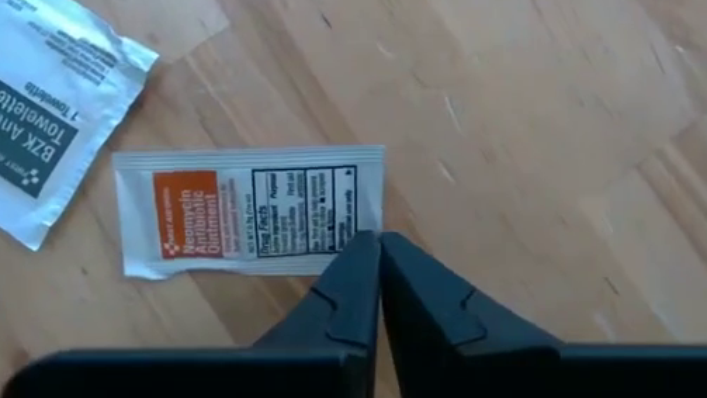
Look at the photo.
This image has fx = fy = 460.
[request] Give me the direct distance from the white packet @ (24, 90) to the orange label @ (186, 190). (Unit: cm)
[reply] 4.7 cm
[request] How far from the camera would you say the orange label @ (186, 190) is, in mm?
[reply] 108 mm
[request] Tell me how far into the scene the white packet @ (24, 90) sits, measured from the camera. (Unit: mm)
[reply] 110 mm
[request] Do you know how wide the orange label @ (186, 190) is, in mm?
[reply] 15 mm
